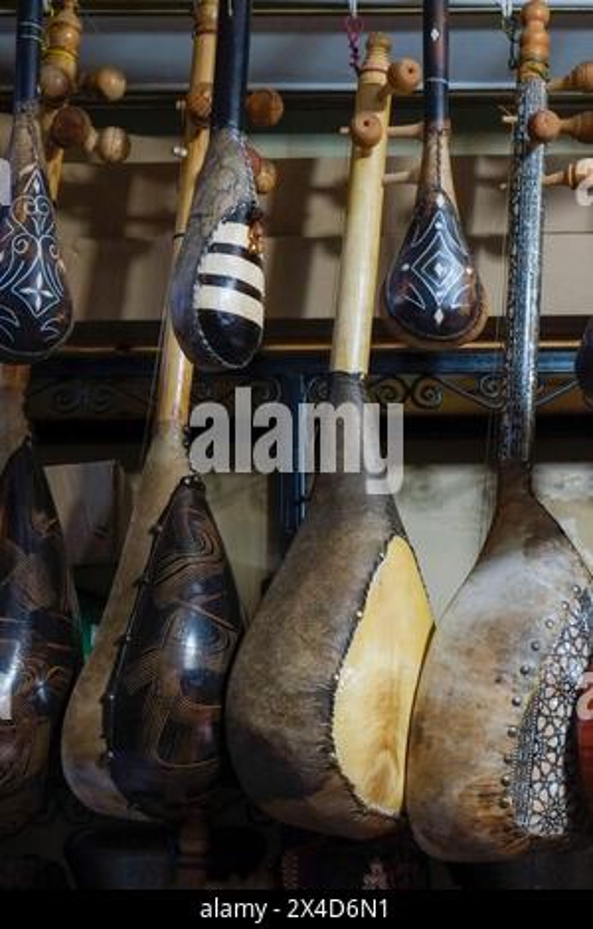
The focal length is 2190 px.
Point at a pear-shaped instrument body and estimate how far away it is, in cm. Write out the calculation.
Position in the image: (174, 667)
Opposite edges: (155, 817), (194, 477)
Span in the image = √((194 − 155)² + (817 − 477)²) = 342 px
True span ≈ 35.5 cm
Depth = focal length × true span / span in the image = 2190 × 35.5 / 342 = 227.3 cm
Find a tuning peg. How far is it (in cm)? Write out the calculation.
Position in the image: (87, 135)
Opposite edges: (52, 121), (129, 153)
Span in the image = √((129 − 52)² + (153 − 121)²) = 83 px
True span ≈ 9.3 cm
Depth = focal length × true span / span in the image = 2190 × 9.3 / 83 = 245.4 cm
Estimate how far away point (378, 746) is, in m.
2.207
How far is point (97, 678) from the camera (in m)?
2.296
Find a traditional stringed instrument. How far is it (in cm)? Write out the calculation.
Position in the image: (340, 580)
Opposite edges: (317, 829), (376, 34)
Span in the image = √((376 − 317)² + (829 − 34)²) = 797 px
True span ≈ 81.2 cm
Depth = focal length × true span / span in the image = 2190 × 81.2 / 797 = 223.1 cm
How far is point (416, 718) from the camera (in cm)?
224.1
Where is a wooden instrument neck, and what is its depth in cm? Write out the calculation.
Position in the image: (522, 279)
Opposite edges: (518, 461), (530, 78)
Span in the image = √((530 − 518)² + (461 − 78)²) = 383 px
True span ≈ 42.1 cm
Depth = focal length × true span / span in the image = 2190 × 42.1 / 383 = 240.7 cm
